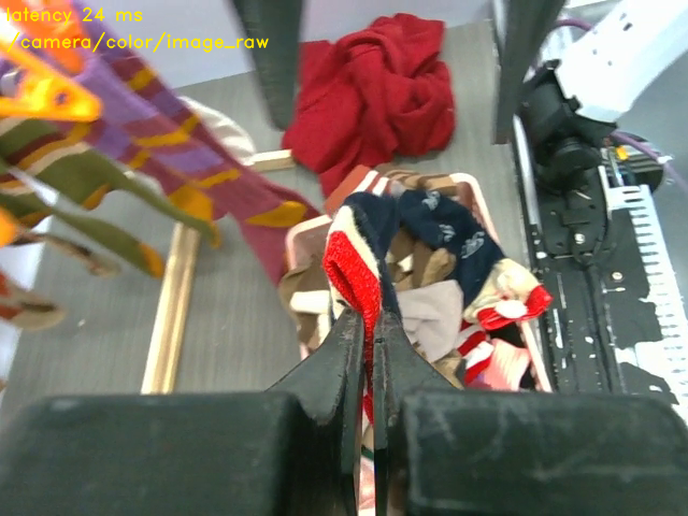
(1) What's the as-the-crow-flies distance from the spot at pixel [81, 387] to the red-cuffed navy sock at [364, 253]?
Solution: 622 millimeters
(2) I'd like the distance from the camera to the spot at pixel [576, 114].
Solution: 383 millimeters
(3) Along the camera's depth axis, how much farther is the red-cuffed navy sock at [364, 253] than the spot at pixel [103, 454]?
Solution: 103 millimeters
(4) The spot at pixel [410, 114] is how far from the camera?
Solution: 541 millimeters
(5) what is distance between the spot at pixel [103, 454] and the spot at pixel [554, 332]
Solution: 497 millimeters
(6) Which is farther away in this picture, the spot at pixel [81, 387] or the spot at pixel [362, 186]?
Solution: the spot at pixel [81, 387]
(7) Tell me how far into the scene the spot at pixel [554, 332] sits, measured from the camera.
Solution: 466 millimeters
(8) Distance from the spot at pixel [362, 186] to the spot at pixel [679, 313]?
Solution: 342 millimeters
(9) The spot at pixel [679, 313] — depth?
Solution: 433 millimeters
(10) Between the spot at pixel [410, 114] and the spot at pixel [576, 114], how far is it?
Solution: 204 millimeters
